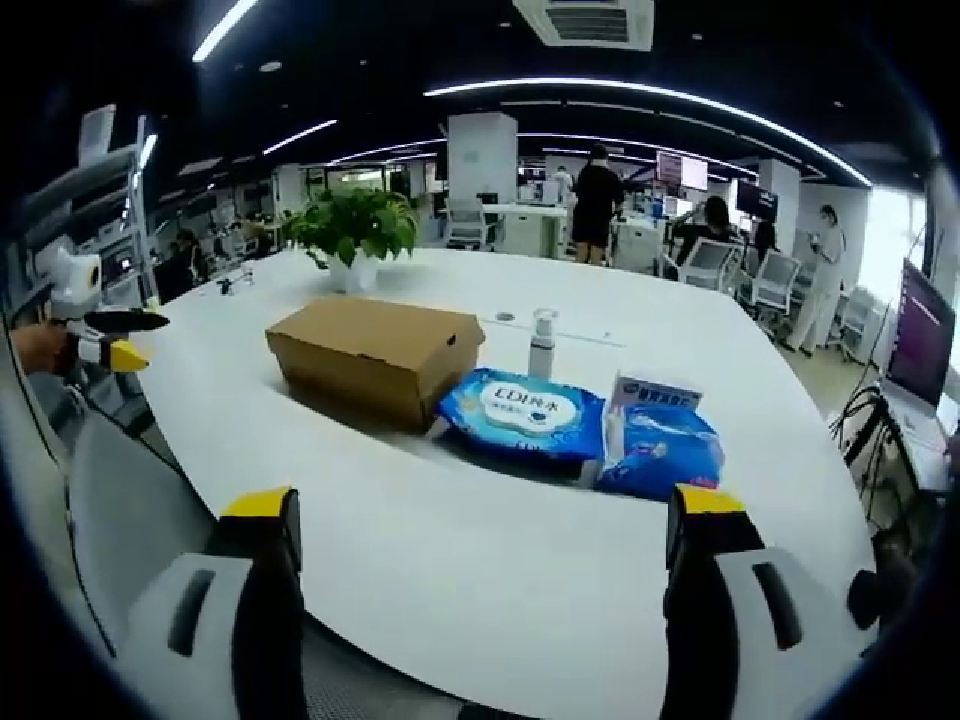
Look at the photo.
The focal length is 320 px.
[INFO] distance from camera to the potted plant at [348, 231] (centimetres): 69.5
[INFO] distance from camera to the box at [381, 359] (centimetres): 33.4
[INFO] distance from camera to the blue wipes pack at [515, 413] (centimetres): 33.3
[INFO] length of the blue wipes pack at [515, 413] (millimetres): 176
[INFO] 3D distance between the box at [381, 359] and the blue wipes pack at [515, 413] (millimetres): 156
